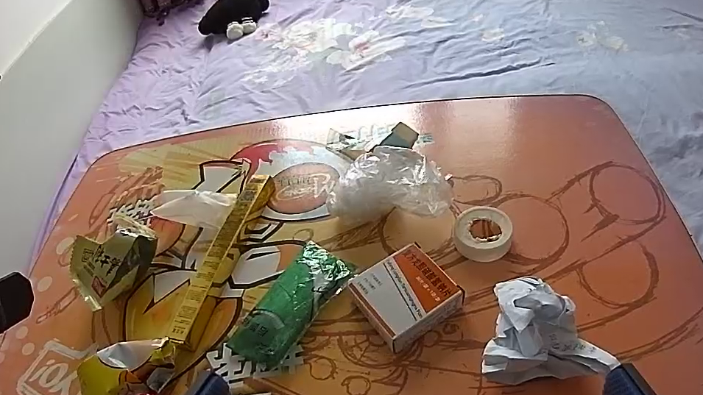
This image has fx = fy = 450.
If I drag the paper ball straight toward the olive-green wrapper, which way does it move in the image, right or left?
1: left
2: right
1
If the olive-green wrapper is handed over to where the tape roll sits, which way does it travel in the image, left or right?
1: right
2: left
1
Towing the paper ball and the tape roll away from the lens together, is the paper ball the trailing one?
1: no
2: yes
2
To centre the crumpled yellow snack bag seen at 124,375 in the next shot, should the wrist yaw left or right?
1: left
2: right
1
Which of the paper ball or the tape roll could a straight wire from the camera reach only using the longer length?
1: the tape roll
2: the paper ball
1
